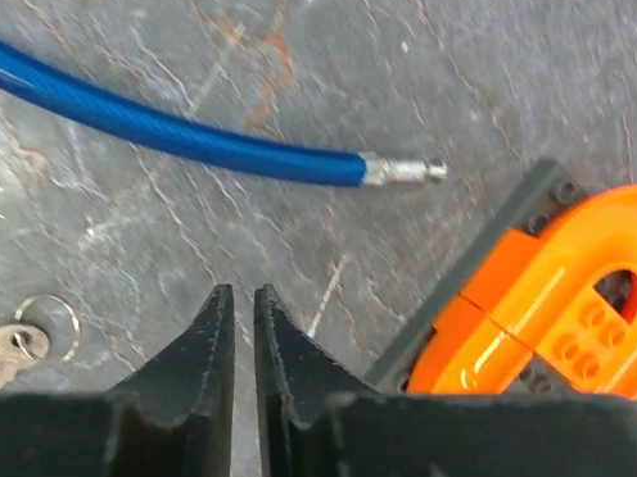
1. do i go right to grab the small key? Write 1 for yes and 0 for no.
0
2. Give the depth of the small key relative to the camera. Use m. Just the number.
0.179
